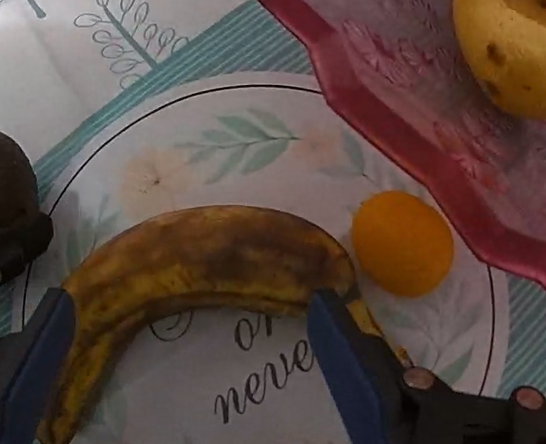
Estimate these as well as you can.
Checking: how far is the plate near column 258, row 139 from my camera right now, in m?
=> 0.16m
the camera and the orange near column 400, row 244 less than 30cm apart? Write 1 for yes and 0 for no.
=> 1
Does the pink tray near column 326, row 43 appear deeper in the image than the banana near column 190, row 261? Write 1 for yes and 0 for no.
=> 0
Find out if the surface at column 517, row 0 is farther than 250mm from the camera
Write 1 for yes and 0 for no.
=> 0
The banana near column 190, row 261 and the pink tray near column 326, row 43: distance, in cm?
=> 7cm
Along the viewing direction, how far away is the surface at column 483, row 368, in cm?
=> 14cm
